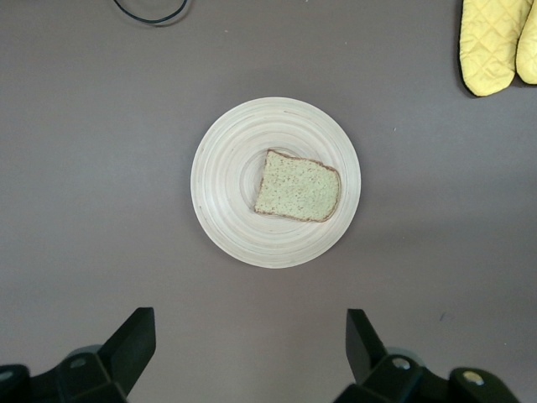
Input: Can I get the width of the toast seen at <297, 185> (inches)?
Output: ~5.6 in
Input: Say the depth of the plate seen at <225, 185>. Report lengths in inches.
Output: ~23.8 in
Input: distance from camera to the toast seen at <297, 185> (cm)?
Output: ~58.6 cm
